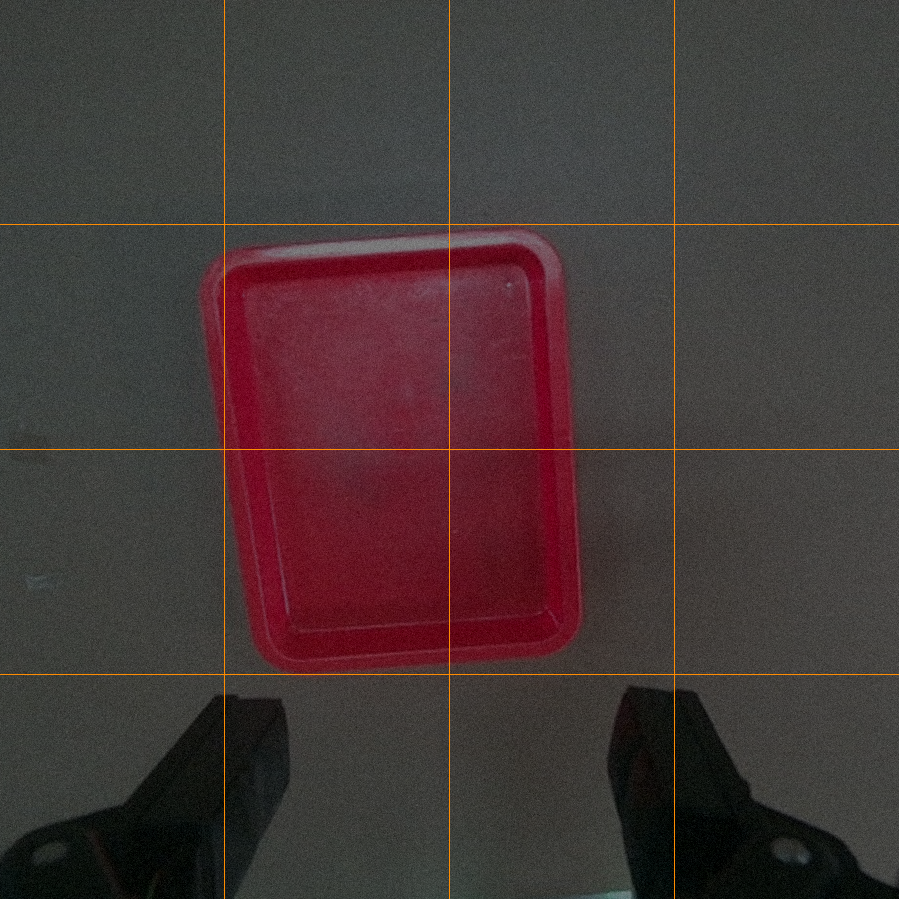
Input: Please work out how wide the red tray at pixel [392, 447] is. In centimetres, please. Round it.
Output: The estimated width of the red tray at pixel [392, 447] is 26 centimeters.
